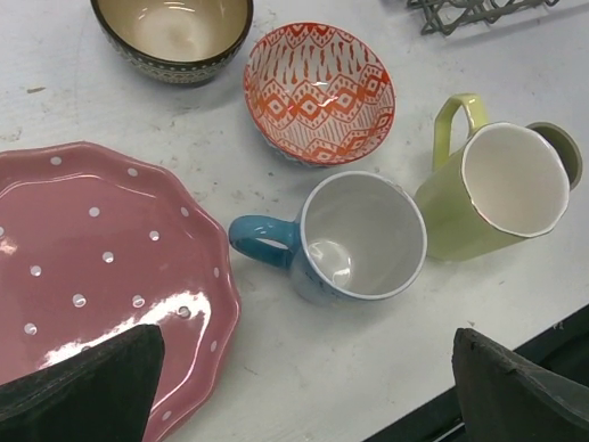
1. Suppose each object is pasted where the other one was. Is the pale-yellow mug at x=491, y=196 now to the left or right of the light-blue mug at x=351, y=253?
Left
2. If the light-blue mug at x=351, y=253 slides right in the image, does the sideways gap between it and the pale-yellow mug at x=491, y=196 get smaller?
Yes
